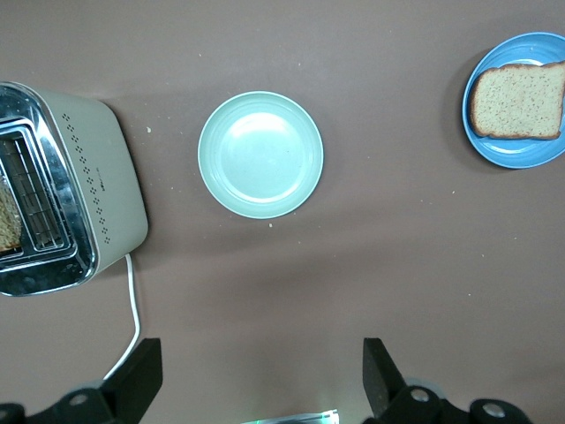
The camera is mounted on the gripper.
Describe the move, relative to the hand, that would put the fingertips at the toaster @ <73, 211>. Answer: 24.1 cm left, 4.6 cm up and 24.3 cm forward
